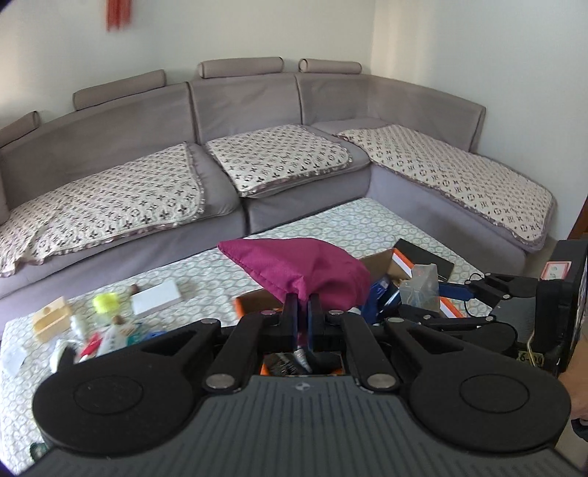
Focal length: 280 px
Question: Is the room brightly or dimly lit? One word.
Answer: Brightly

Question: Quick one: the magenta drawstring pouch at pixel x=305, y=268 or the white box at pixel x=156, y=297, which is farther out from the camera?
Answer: the white box

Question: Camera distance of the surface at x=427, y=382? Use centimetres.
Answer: 5.5 cm

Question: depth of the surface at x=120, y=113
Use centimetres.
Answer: 112.2 cm

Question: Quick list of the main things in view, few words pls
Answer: Grey sectional sofa, patterned covers, speckled floor, open box, magenta cloth, black gripper, small clutter

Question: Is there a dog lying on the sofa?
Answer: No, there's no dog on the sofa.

